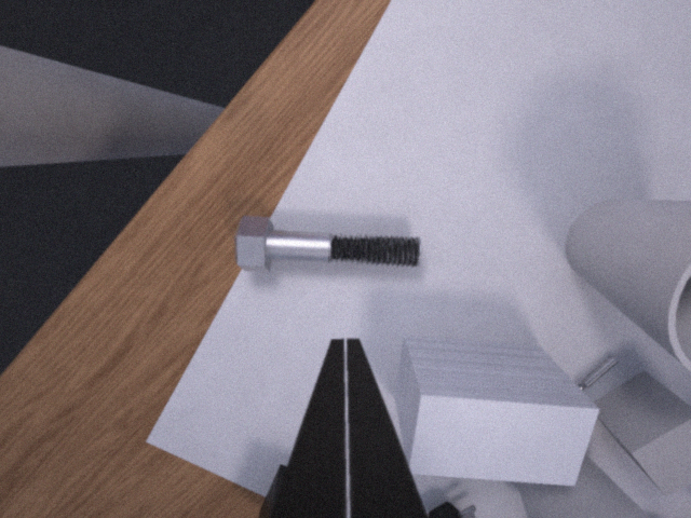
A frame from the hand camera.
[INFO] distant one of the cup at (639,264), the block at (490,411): the block
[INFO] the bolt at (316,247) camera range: 0.234 meters
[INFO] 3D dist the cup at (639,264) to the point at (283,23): 1.079 meters
